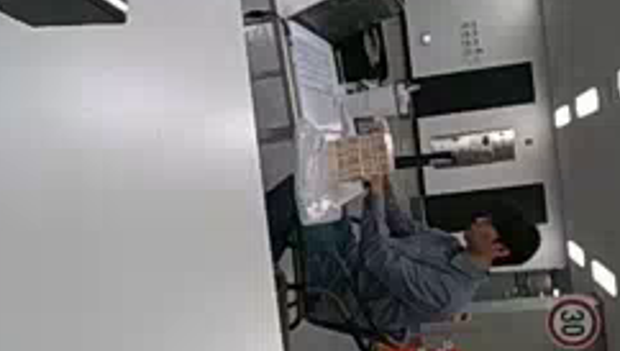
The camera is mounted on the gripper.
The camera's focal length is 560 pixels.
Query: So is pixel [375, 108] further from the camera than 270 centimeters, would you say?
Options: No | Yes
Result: No
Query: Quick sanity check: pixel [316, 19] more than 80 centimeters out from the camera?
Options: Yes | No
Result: Yes
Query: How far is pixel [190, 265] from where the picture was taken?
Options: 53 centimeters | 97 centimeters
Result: 53 centimeters
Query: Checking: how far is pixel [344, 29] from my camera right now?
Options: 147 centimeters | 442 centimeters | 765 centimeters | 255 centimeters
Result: 147 centimeters
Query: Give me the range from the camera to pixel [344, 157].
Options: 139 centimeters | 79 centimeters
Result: 139 centimeters
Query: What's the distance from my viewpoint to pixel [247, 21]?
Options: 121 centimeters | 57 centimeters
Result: 121 centimeters
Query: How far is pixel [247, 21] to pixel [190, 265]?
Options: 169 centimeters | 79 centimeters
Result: 79 centimeters
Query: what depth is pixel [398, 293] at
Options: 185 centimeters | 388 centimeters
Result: 185 centimeters
